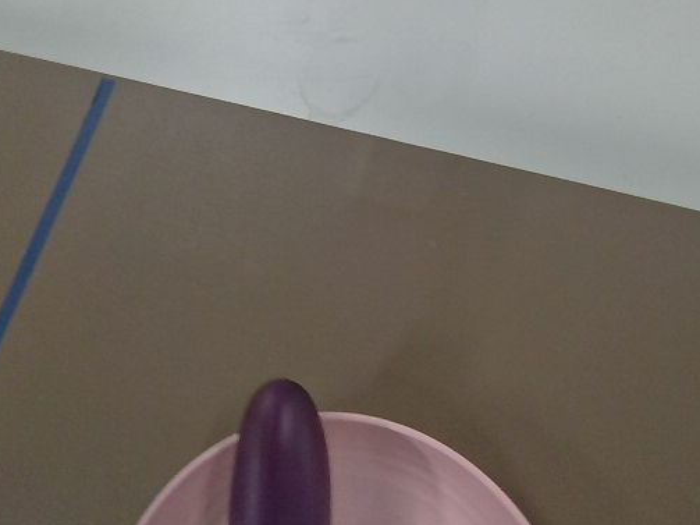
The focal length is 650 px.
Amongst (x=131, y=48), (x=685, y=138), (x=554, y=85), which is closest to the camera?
(x=685, y=138)

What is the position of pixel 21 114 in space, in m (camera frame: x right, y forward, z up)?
(-0.201, 0.401, 0.090)

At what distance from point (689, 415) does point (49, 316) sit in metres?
0.324

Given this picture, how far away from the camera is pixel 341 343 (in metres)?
0.310

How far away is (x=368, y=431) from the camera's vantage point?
27.1cm

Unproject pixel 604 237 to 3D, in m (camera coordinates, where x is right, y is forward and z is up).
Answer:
(0.114, 0.285, 0.011)

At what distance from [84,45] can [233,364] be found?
35.1 centimetres

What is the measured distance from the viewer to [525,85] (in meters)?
0.414

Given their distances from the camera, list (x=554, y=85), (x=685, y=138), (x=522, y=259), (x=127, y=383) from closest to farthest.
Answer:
(x=522, y=259) → (x=127, y=383) → (x=685, y=138) → (x=554, y=85)

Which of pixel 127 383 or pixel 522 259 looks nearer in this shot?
pixel 522 259

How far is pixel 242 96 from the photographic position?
479 millimetres

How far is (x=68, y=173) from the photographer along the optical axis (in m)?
0.381

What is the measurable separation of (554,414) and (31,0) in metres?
0.552

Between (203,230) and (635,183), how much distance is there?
250 millimetres

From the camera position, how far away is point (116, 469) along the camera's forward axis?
1.084 feet

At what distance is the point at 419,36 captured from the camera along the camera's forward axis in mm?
446

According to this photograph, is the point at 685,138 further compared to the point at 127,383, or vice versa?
the point at 685,138

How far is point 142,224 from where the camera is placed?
1.174 ft

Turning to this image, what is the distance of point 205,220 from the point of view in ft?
1.140

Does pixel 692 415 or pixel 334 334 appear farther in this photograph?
pixel 334 334

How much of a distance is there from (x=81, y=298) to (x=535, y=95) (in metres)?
0.299

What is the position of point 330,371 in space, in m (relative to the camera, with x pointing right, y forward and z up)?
(-0.009, 0.309, -0.052)

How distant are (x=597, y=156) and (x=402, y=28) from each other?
16.3 centimetres
